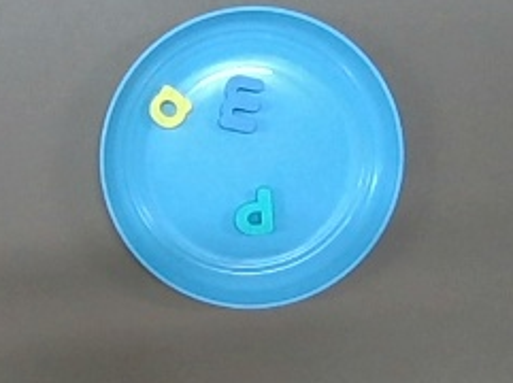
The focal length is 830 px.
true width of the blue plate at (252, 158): 19.5cm.
